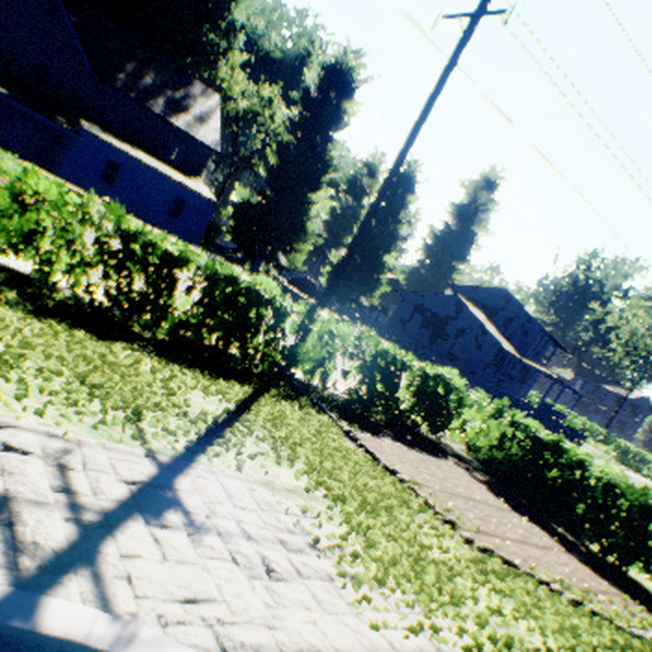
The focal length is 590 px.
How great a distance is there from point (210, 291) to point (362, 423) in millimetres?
4778

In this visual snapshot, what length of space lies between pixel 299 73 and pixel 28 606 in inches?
3478

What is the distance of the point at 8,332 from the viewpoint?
732cm

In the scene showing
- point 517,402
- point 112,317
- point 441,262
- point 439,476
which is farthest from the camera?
point 441,262

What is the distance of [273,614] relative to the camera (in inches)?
175

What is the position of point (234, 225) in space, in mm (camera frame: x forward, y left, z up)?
(41358, 6357, 6620)

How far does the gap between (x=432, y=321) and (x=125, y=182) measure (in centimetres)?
3006

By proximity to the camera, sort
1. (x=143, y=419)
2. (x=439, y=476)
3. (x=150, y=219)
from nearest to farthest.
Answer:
(x=143, y=419) < (x=439, y=476) < (x=150, y=219)

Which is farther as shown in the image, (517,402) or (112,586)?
(517,402)

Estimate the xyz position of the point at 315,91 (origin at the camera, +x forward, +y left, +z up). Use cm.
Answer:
(4085, 82, 1480)

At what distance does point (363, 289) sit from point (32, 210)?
49458mm

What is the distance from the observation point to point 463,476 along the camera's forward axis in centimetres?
1382

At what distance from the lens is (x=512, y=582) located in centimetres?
819

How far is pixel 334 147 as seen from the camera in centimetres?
4016

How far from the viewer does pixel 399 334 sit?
5830 cm

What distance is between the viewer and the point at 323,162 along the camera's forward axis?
40.5 meters

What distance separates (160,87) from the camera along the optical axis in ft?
152

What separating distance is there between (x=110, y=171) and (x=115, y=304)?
3250 cm

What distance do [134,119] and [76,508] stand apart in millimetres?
44342

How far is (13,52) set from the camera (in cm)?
3911

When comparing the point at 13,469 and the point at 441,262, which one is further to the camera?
the point at 441,262

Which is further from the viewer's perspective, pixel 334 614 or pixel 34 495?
pixel 334 614

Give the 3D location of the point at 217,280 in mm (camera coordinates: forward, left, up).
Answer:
(11363, 2083, 803)
